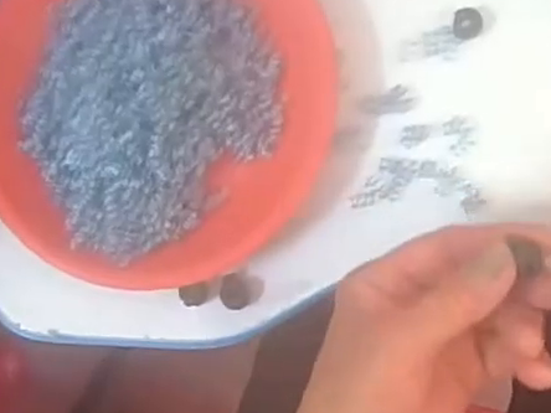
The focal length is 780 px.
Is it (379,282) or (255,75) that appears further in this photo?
(255,75)

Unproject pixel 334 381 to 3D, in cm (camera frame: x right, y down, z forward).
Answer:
(2.5, 7.5, 33.1)

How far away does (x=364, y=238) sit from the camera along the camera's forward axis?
40.9cm

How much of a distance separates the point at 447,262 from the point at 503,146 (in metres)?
0.10

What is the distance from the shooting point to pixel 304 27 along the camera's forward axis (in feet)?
1.39

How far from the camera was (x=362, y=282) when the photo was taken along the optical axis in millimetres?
342

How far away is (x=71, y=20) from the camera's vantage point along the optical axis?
0.43 metres

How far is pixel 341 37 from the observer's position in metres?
0.42

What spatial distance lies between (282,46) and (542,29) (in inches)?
5.25

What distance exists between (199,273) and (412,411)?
137 millimetres

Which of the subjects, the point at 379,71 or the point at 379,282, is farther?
the point at 379,71

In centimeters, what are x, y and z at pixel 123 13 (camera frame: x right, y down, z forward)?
(-8.0, -10.1, 41.5)

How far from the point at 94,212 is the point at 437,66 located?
193 mm

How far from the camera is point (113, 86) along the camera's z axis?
0.39 m

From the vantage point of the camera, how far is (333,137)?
417mm

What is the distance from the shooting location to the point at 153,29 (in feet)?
1.33

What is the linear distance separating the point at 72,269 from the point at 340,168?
150mm

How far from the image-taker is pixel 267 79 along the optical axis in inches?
16.50

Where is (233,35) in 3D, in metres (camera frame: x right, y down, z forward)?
(-0.022, -0.090, 0.417)
